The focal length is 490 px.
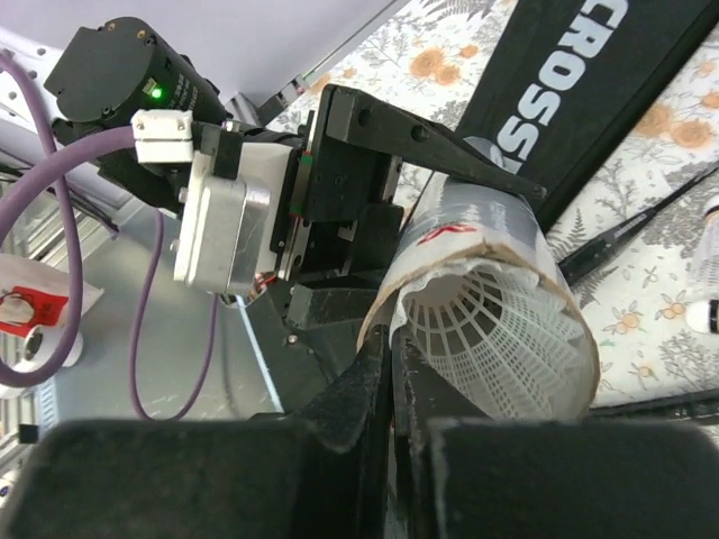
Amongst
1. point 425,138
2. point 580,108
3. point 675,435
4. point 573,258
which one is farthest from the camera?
point 580,108

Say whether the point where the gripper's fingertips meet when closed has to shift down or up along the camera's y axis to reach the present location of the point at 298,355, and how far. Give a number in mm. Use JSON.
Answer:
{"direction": "down", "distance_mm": 74}

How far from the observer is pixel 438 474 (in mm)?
33

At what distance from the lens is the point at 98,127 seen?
0.736ft

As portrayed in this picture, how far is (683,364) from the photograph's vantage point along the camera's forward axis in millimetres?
357

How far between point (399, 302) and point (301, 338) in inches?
16.40

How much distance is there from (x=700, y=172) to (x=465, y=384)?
35.1 cm

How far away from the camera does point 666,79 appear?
441mm

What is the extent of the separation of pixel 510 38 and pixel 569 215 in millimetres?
236

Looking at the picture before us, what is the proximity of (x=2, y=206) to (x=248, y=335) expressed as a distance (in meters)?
0.431

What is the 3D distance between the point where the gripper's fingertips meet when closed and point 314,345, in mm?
394

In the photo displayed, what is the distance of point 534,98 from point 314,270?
37.2 cm

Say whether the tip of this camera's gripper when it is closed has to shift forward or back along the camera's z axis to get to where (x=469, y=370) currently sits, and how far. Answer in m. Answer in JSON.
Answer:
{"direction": "forward", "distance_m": 0.033}

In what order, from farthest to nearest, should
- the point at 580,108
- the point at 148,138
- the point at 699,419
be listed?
1. the point at 580,108
2. the point at 699,419
3. the point at 148,138

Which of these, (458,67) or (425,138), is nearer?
(425,138)

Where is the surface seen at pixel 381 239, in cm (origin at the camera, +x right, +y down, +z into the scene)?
(1.3, -1.7, 28.1)

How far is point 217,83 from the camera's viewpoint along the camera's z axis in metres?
0.759

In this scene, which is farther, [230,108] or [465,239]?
[230,108]

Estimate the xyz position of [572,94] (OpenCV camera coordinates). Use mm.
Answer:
(216, -177, 478)

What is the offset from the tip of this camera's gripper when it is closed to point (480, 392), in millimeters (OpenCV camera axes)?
(34, 25, 27)

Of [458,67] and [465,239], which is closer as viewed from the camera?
[465,239]

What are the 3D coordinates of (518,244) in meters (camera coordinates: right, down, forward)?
(0.048, -0.008, 0.144)

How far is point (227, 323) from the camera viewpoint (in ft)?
2.005

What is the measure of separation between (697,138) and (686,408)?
0.794 feet

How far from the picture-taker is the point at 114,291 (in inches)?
29.66

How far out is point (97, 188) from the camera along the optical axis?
2.607 ft

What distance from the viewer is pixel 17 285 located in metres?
0.684
